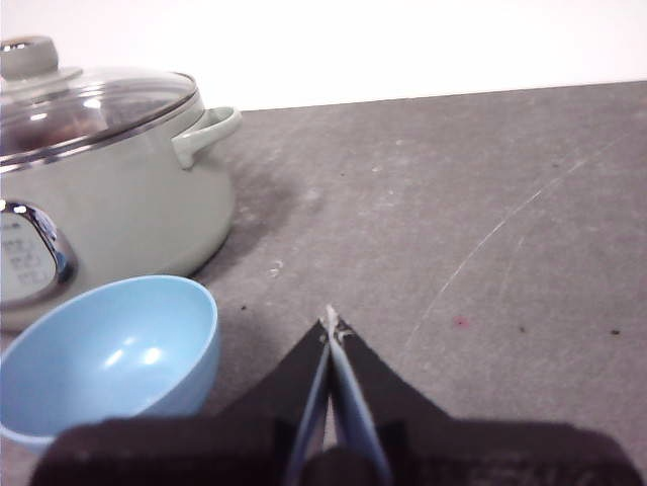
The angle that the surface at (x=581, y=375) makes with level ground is 0 degrees.
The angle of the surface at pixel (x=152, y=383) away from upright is 83 degrees.
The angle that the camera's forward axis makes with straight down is 58 degrees.
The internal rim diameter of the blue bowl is 11.4 cm.
